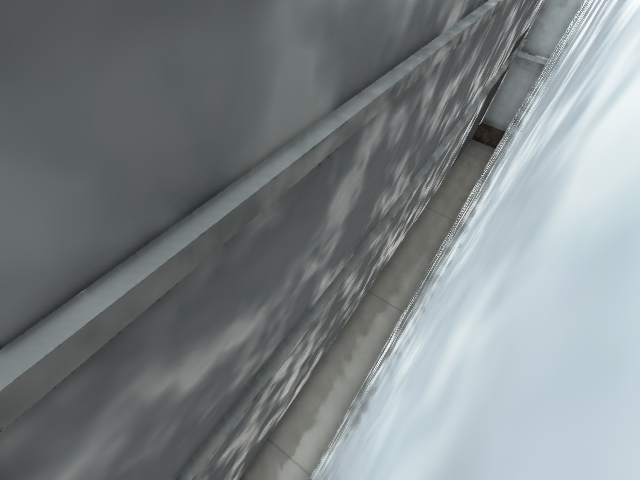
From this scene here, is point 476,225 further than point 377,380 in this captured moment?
No

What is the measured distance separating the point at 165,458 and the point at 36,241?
0.300 metres

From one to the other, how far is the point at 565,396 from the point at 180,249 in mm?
156

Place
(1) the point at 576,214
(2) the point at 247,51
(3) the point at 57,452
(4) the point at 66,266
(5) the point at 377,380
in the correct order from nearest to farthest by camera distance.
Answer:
(1) the point at 576,214, (4) the point at 66,266, (2) the point at 247,51, (3) the point at 57,452, (5) the point at 377,380

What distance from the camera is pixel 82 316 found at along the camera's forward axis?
0.135m

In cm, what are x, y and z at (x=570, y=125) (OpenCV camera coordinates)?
(10.7, -4.9, 13.9)

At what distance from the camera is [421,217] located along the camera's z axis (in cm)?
142.7

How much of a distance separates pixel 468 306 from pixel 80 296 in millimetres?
163

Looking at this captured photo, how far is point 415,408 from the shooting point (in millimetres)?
120

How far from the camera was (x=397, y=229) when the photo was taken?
1005 mm

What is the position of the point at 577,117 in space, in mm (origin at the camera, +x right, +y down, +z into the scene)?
(106, -50, 134)

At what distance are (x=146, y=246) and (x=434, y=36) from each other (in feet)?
1.286

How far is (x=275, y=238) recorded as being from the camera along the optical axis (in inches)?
11.16

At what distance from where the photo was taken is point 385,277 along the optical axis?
1207mm

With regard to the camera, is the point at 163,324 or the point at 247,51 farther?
the point at 163,324

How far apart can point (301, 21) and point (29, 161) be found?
0.143 meters

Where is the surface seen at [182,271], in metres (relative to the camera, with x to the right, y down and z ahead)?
(-0.072, 0.016, 0.170)

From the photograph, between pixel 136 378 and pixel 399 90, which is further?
pixel 399 90

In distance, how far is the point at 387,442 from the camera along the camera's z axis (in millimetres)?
134

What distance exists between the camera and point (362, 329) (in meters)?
1.067

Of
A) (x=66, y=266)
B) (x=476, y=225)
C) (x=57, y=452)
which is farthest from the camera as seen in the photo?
(x=476, y=225)

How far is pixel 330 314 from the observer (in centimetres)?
72.9

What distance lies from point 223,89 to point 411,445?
161 mm
